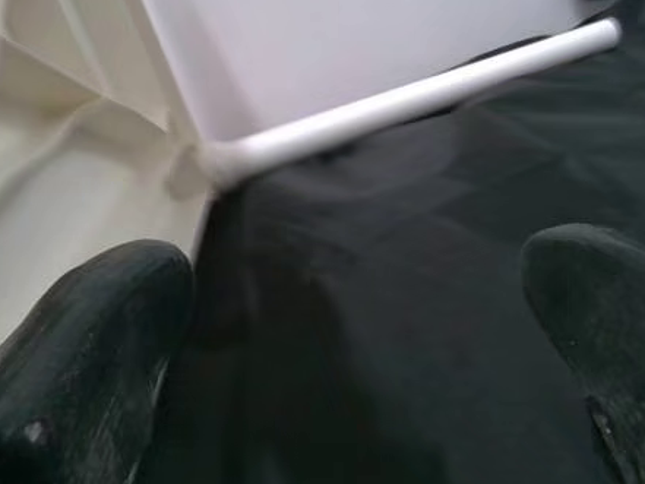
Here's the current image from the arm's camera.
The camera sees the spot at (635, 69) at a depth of 0.40 m.
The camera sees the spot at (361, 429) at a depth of 0.22 m.
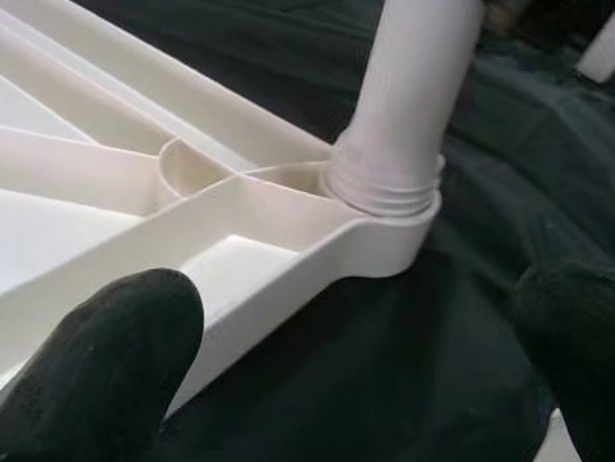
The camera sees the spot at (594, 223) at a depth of 0.33 m.
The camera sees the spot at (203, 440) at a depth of 0.17 m.
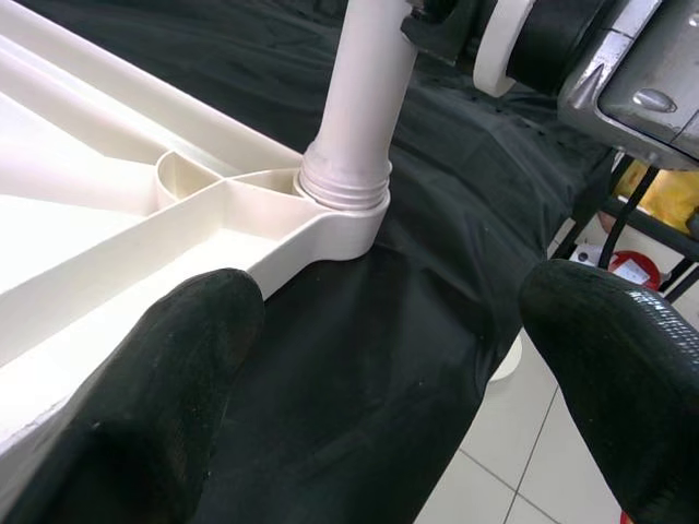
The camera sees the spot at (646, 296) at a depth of 0.07 m.
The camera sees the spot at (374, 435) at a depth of 0.18 m.
